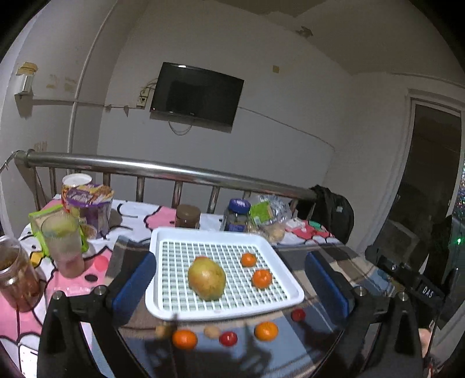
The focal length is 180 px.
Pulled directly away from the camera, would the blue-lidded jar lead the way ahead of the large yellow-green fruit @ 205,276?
yes

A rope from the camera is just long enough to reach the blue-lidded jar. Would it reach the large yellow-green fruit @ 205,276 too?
yes

